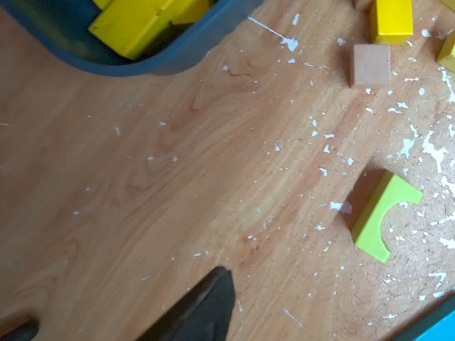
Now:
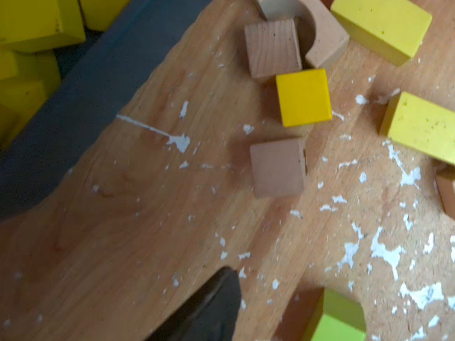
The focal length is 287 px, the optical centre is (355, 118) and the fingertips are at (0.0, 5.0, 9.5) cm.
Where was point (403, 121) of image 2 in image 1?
out of view
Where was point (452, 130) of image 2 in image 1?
out of view
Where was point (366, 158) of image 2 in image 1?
[425, 78]
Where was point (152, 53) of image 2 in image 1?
out of view
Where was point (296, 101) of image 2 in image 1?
[389, 17]
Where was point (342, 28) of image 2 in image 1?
out of view
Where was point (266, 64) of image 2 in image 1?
out of view
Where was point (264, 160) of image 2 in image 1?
[363, 56]
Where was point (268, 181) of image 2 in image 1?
[364, 72]
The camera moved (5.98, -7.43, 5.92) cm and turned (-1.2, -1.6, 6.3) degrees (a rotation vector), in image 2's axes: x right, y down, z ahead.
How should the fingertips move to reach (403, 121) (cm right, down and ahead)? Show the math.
In image 1: out of view, so can't triangulate
Depth by eye ≈ 17.6 cm
Right of the camera = (x - centre x) · depth / focal length = (403 - 355) · 17.6 / 287 = 2.9 cm
Down from the camera = (y - centre y) · depth / focal length = (121 - 118) · 17.6 / 287 = 0.2 cm
From the fingertips = (right, down, depth) - fingertips = (2.9, 0.2, 17.6) - (0.0, 5.0, 9.5) = (2.9, -4.8, 8.1) cm
Would the fingertips close on that exact spot? no
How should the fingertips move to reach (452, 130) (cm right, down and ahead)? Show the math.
In image 1: out of view, so can't triangulate
Depth by eye ≈ 17.9 cm
Right of the camera = (x - centre x) · depth / focal length = (452 - 355) · 17.9 / 287 = 6.0 cm
Down from the camera = (y - centre y) · depth / focal length = (130 - 118) · 17.9 / 287 = 0.7 cm
From the fingertips = (right, down, depth) - fingertips = (6.0, 0.7, 17.9) - (0.0, 5.0, 9.5) = (6.0, -4.3, 8.4) cm
Would the fingertips close on that exact spot? no
